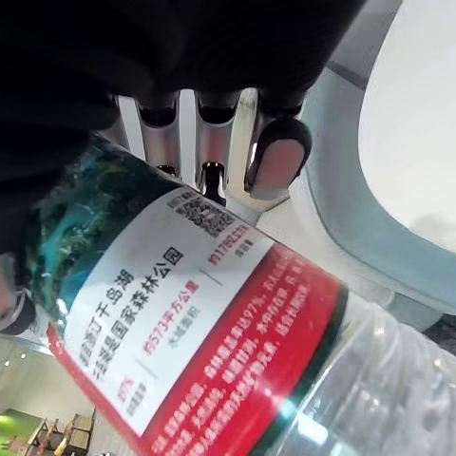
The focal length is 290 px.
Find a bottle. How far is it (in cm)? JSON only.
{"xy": [211, 342], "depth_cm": 6.3}
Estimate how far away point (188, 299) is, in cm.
6.6
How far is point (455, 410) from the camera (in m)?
0.06
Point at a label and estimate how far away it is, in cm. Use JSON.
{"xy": [199, 318], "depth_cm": 6.4}
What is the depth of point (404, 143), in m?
0.29
